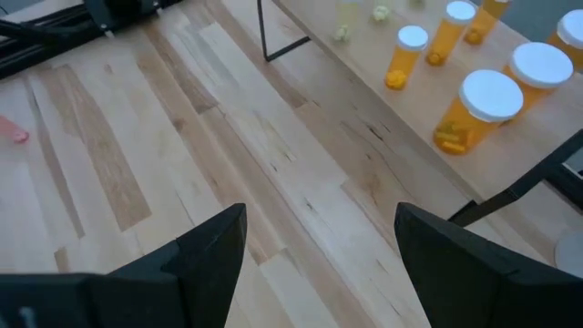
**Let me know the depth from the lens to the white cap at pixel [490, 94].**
~223 millimeters

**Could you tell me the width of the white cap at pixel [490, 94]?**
~46 millimeters

